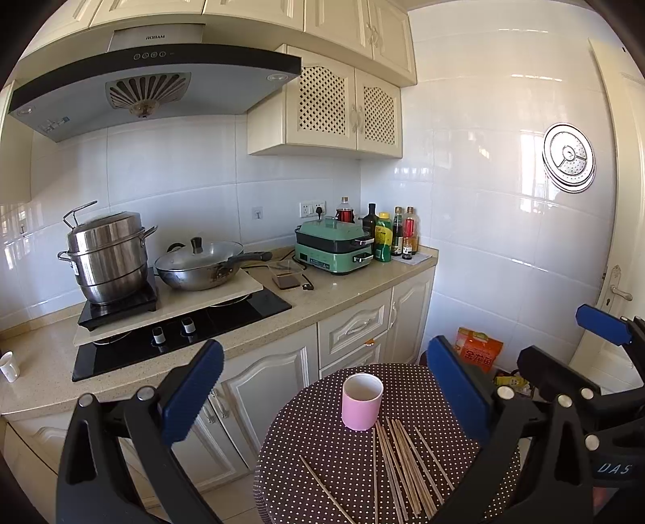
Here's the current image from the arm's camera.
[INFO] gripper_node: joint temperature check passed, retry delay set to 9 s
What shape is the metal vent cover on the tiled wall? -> Round
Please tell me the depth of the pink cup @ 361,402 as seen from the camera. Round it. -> 16 inches
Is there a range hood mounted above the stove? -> Yes, a range hood is mounted above the stove.
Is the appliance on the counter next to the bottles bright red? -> No, the appliance next to the bottles is green.
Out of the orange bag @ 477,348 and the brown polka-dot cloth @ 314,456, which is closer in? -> The brown polka-dot cloth
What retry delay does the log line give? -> 9 s
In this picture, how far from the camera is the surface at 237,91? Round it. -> 26 inches
